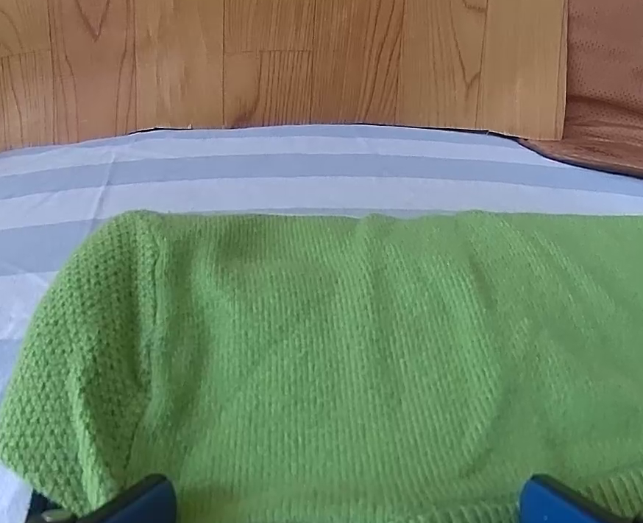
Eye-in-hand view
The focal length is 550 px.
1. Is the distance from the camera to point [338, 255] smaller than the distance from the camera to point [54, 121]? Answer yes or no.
Yes.
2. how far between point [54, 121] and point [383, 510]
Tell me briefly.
~52.0 centimeters
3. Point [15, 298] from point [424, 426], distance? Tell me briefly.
About 21.8 centimeters.
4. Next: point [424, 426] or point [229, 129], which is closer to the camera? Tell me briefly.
Should be point [424, 426].
